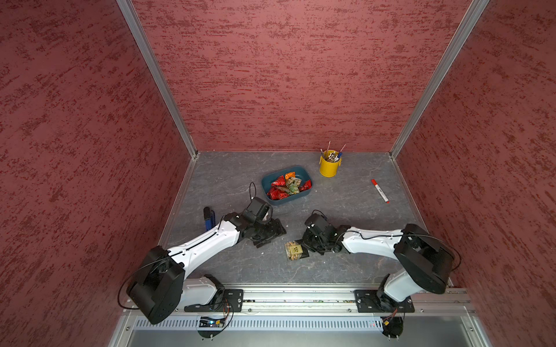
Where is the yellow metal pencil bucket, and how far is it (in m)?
(329, 161), 1.037 m
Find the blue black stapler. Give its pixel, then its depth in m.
(209, 214), 0.946 m
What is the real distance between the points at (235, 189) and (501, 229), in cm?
102.0
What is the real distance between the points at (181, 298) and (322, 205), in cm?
69.9
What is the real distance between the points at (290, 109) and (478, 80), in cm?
72.0
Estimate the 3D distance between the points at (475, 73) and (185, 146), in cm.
134.1
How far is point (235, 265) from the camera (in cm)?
83.9
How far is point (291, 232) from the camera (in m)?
0.926
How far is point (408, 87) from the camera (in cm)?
96.0
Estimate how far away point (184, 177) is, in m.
1.184
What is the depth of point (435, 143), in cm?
94.1
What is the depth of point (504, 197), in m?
0.643
